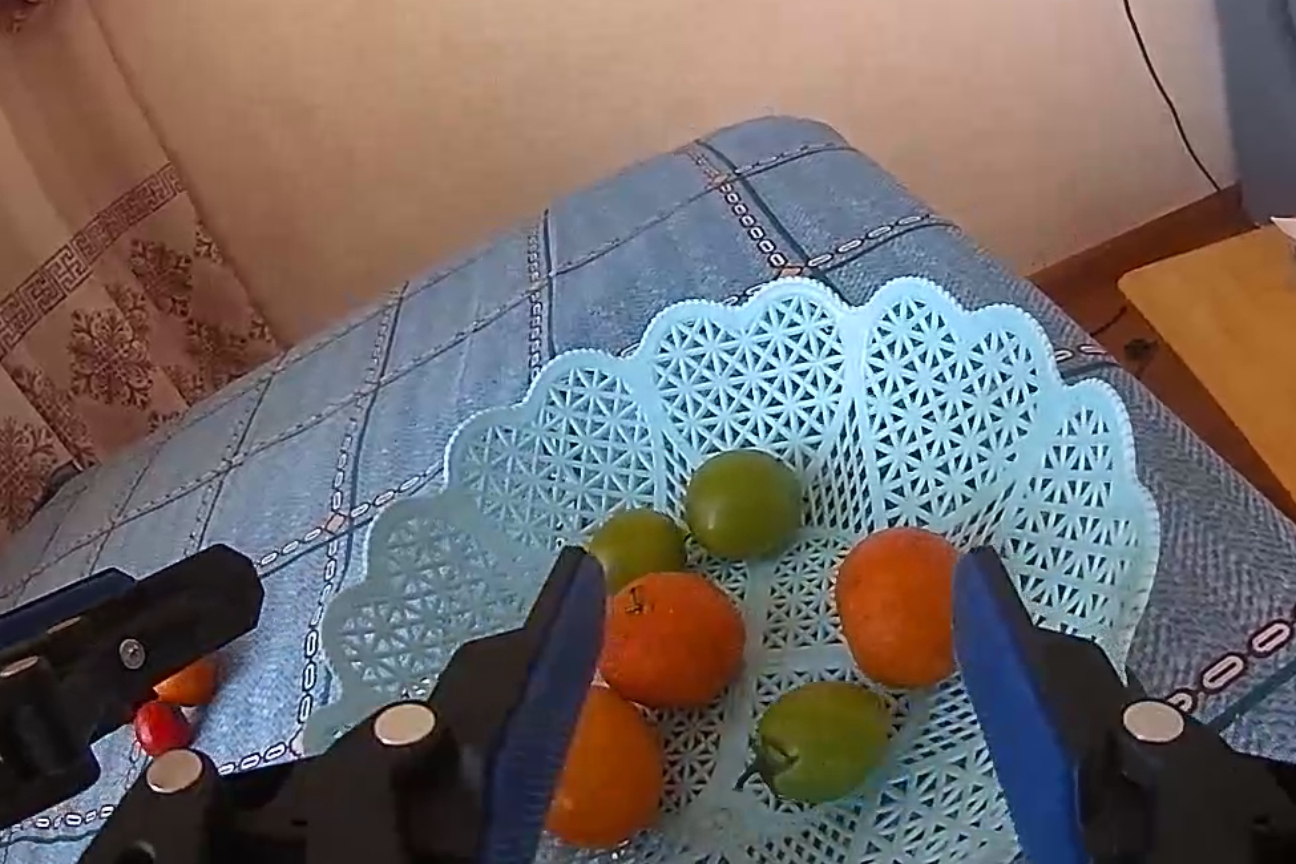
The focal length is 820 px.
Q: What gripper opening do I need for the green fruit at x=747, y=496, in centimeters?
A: 3.4 centimeters, roughly.
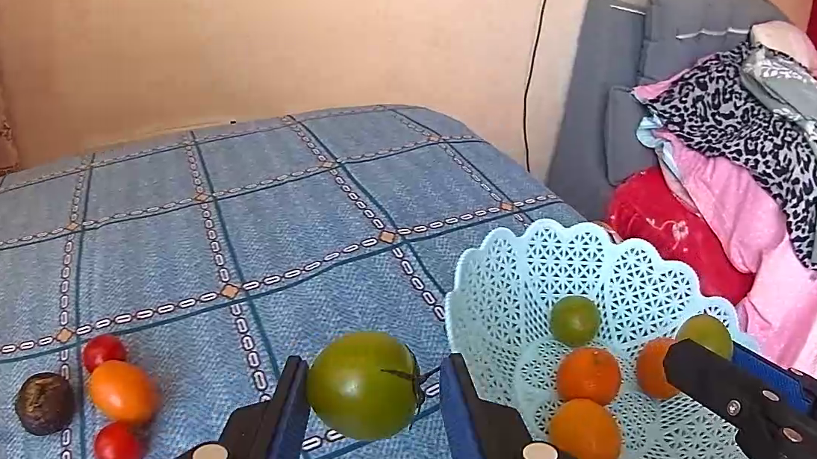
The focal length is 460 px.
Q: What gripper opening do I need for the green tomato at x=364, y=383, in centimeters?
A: 2.9 centimeters, roughly.
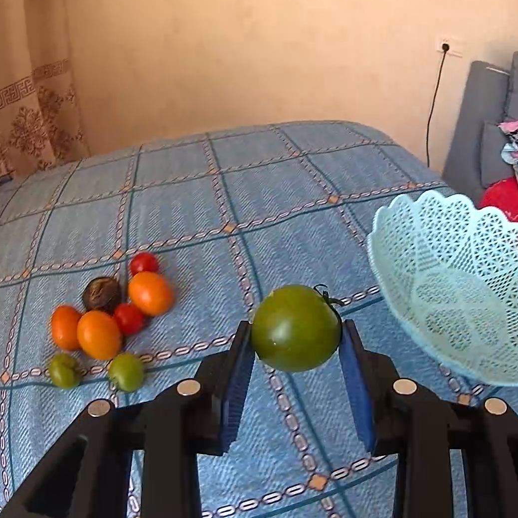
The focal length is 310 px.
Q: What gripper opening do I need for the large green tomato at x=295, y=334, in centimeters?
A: 3.3 centimeters, roughly.
